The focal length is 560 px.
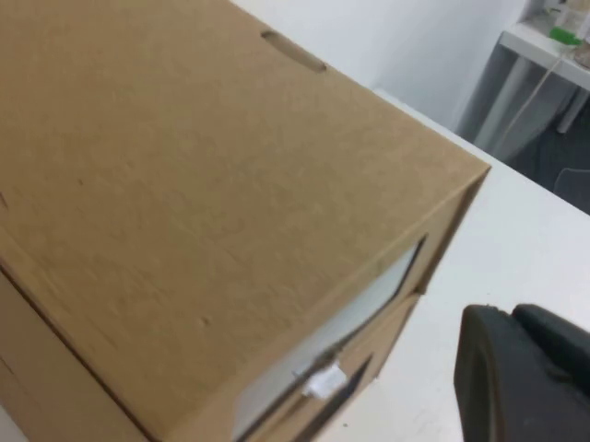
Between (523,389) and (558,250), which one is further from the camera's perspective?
(558,250)

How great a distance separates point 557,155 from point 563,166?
0.187ft

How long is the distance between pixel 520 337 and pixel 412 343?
0.369m

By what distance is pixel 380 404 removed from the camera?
415mm

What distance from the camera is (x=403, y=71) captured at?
930 millimetres

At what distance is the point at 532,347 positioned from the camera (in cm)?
9.5

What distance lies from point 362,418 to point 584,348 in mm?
334

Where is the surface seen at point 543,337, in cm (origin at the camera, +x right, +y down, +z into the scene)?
(4.5, 1.9, 9.9)

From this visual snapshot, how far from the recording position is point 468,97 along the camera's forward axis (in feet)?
4.137

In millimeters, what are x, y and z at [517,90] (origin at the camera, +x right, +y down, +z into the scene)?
(567, -341, 1403)

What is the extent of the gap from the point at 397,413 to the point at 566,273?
0.758ft

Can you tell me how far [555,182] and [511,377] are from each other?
6.582 feet

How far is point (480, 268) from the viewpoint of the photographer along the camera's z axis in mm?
518

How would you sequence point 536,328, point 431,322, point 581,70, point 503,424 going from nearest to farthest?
1. point 503,424
2. point 536,328
3. point 431,322
4. point 581,70

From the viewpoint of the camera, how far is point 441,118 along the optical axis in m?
1.183

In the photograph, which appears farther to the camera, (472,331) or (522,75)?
(522,75)

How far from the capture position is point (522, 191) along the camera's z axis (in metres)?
0.597

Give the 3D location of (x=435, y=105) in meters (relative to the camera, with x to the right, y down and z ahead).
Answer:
(0.292, -0.245, 1.123)

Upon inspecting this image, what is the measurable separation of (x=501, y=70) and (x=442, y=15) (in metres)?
0.472

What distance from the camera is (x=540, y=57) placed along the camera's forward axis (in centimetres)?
127.4

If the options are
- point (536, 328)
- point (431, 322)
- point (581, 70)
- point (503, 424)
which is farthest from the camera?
point (581, 70)

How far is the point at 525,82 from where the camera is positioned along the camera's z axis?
4.585ft

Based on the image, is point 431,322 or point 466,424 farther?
point 431,322
